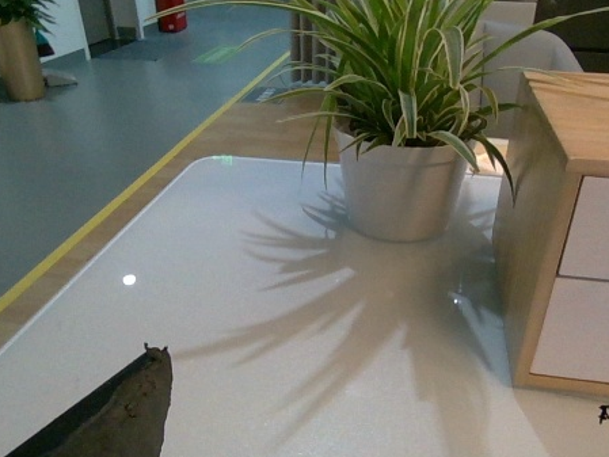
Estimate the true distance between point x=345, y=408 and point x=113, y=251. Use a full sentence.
distance from point x=345, y=408 to point x=113, y=251 is roughly 14.5 in

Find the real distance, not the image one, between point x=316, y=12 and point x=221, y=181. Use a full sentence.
The estimated distance from point x=221, y=181 to point x=316, y=12 is 13.6 in.

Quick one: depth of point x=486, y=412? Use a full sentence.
The picture puts point x=486, y=412 at a depth of 16.6 in.

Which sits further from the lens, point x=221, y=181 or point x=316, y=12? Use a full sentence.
Between point x=316, y=12 and point x=221, y=181, the greater distance from the camera belongs to point x=221, y=181.

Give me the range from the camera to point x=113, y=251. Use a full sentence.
From the lens, point x=113, y=251 is about 26.1 in away.

